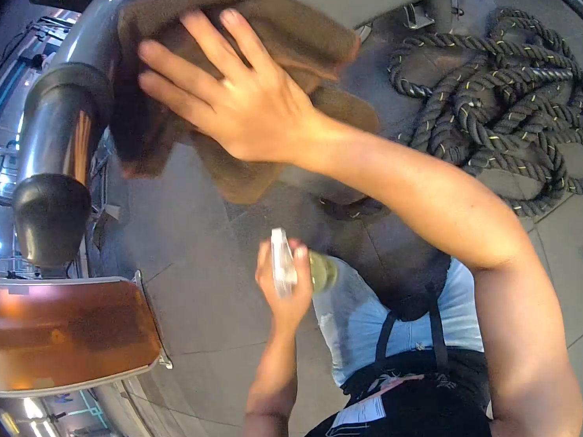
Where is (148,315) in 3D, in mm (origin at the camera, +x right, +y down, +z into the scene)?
(-961, 633, 1305)

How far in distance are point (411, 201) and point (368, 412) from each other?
0.897ft

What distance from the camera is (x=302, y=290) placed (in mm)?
316

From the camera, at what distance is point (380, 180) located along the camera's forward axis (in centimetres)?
20.2

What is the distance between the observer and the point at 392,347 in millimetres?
434

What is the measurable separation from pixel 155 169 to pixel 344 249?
0.641 meters

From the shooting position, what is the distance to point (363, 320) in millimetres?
522

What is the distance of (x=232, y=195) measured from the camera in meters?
0.302

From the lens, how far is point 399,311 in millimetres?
608

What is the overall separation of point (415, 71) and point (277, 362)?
35.12 inches

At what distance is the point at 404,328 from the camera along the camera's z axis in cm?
45.7

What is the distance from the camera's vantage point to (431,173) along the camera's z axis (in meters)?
0.180

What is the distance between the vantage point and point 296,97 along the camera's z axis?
0.635 feet

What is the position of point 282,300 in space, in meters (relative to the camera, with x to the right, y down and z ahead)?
(-0.014, 0.112, 0.317)

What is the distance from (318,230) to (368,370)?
0.473m

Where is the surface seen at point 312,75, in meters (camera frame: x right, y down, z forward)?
(0.016, -0.121, 0.179)
